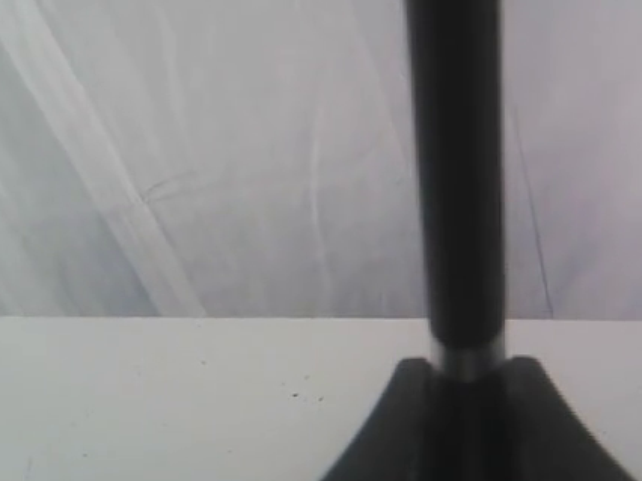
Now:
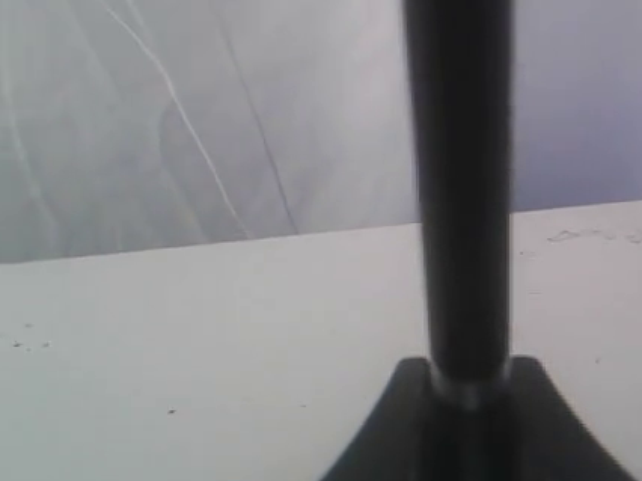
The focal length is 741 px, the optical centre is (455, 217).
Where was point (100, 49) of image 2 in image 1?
[398, 126]
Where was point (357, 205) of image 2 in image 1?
[621, 297]
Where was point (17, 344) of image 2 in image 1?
[295, 393]
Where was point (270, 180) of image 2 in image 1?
[534, 262]
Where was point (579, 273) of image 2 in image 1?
out of view
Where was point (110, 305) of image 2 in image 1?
[380, 367]
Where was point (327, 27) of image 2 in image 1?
[616, 111]
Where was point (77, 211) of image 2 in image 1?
[352, 276]
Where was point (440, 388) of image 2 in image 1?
on the gripper
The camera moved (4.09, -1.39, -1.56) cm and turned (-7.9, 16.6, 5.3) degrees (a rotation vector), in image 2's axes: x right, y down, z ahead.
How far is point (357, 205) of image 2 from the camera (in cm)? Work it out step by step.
Match in image 1: (621, 297)
Lens distortion: small
Corrected for the turn = (621, 297) rotated by (7.9, -16.6, -5.3) degrees = (405, 188)
Parallax in x = 405 − 357 = 48 px
Pixels from centre = 405 − 455 = -50 px
Depth = (focal length × move right − pixels from centre × move ahead) / parallax = (741 × 4.09 − (-50) × (-1.56)) / 48 = (3030.69 − 78) / 48 = 2952.69 / 48 = 61.5 cm
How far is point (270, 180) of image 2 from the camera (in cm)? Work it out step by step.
Match in image 1: (534, 262)
Lens distortion: small
Corrected for the turn = (534, 262) rotated by (7.9, -16.6, -5.3) degrees = (316, 162)
Parallax in x = 316 − 270 = 46 px
Pixels from centre = 316 − 455 = -139 px
Depth = (focal length × move right − pixels from centre × move ahead) / parallax = (741 × 4.09 − (-139) × (-1.56)) / 46 = (3030.69 − 216.84) / 46 = 2813.85 / 46 = 61.2 cm
